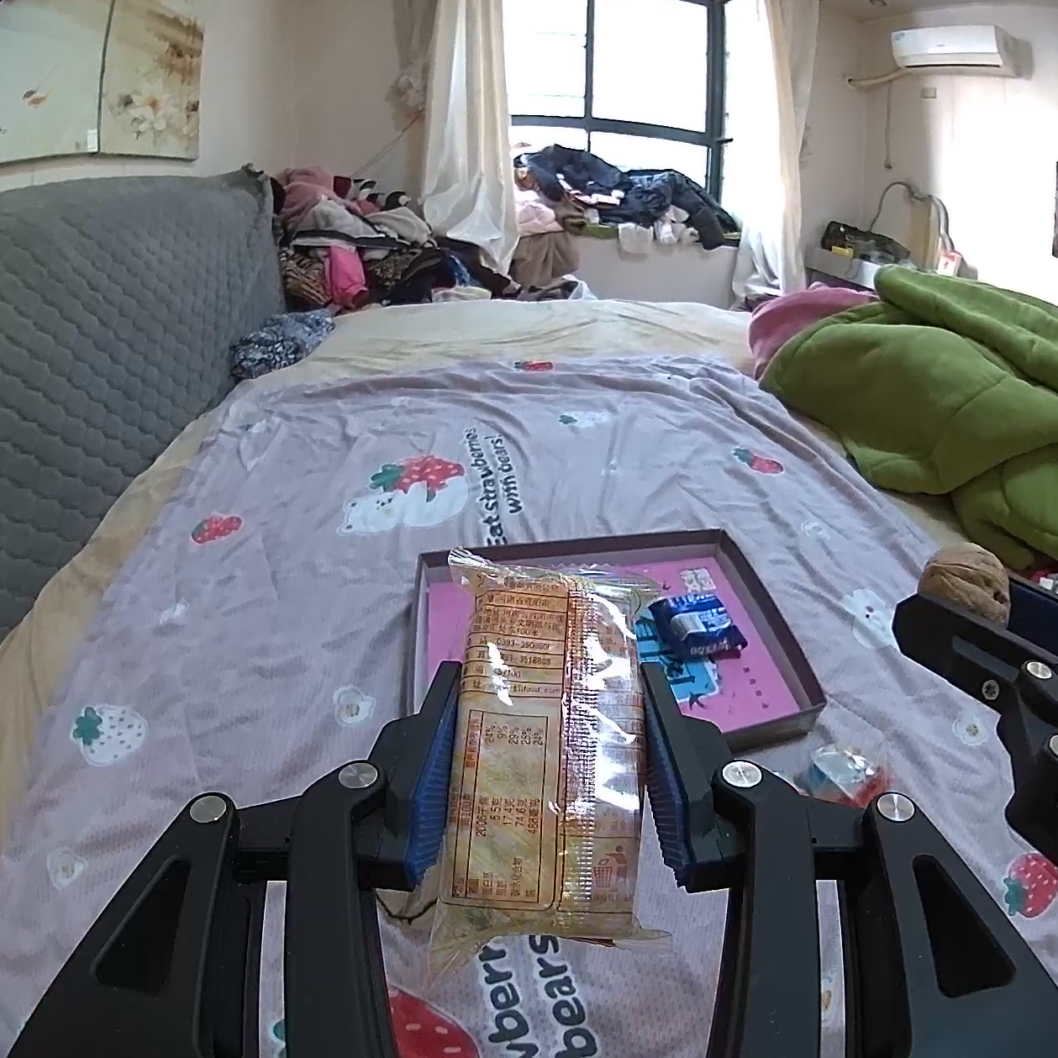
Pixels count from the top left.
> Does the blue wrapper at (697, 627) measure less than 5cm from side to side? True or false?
false
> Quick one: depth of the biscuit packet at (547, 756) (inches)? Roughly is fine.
Around 4in.
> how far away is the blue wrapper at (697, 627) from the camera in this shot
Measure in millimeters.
It's 403mm away.
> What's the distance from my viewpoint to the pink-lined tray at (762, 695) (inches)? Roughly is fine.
Its depth is about 15in.
